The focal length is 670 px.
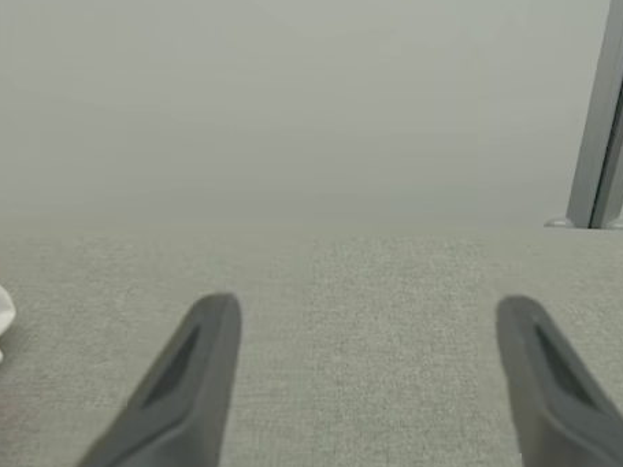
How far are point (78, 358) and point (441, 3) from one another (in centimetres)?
50.6

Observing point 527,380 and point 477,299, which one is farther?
point 477,299

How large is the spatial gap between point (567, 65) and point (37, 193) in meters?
0.609

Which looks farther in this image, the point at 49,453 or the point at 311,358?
the point at 311,358

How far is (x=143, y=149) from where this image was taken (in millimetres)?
776

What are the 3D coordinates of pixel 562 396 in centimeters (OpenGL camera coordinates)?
(3.0, -2.0, -7.8)

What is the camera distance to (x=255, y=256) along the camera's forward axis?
40.6cm

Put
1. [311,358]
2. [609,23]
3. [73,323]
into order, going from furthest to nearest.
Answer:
[609,23]
[73,323]
[311,358]

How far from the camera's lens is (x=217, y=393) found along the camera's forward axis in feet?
0.287

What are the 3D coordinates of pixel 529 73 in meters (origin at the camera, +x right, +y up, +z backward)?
(0.225, 0.166, -0.685)

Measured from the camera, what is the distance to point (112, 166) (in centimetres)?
79.0

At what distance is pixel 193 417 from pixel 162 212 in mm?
740

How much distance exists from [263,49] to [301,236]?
342 millimetres

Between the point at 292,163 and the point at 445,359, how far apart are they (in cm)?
48.3

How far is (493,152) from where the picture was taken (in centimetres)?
72.7

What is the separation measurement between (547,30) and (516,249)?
35.2 centimetres

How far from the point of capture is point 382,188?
763 millimetres

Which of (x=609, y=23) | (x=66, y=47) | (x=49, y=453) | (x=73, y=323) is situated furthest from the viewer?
(x=66, y=47)

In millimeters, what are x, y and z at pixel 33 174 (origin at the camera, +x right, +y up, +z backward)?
(-316, 66, -807)

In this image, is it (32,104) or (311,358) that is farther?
(32,104)

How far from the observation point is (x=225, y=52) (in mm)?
716

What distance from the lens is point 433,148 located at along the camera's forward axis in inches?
28.91

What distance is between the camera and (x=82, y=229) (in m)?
0.455
